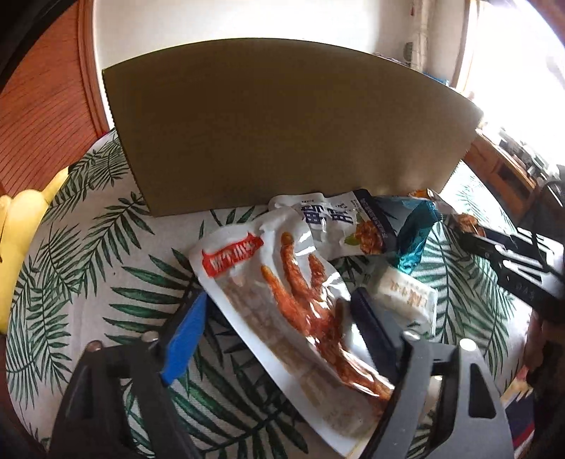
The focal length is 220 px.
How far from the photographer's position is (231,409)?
0.080 m

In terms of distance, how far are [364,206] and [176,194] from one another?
14.1 centimetres

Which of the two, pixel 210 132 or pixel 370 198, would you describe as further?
pixel 370 198

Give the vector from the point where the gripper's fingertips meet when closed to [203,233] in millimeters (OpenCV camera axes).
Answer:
(-54, -35, 17)

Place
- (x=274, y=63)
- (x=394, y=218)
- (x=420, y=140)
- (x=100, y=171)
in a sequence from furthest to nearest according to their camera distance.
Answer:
(x=100, y=171), (x=394, y=218), (x=420, y=140), (x=274, y=63)

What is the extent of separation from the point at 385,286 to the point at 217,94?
0.466 feet

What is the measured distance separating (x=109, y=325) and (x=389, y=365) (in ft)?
0.503

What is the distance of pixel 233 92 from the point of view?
92mm

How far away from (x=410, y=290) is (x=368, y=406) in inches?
2.80

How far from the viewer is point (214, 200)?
154 millimetres

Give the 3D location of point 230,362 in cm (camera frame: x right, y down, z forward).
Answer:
(-2.6, 6.6, 9.7)

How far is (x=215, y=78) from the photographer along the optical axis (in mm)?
84

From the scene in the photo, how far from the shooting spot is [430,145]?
0.141m

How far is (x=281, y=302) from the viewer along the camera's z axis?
10.5cm

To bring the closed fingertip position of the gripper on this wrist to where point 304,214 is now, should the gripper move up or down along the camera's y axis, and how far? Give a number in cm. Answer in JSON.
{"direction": "up", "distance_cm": 4.8}

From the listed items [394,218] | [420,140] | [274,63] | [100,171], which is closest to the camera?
[274,63]

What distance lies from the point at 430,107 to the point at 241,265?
0.172m

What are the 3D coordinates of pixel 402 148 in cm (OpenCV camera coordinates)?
(9.6, -6.8, 14.2)

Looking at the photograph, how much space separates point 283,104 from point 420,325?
0.522 ft

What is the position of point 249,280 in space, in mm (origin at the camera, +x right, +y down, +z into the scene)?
(-17, 24, 113)

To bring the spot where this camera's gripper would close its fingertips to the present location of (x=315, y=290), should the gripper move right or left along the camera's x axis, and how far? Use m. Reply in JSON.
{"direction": "right", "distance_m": 0.019}

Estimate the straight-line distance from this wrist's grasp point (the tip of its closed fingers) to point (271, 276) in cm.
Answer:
2.2

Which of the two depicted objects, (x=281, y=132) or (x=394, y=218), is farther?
(x=394, y=218)

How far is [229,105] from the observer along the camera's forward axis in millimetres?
98

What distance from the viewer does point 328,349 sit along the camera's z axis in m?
0.095

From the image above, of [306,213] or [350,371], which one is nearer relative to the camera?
[350,371]

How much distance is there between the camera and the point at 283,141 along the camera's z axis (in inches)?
4.90
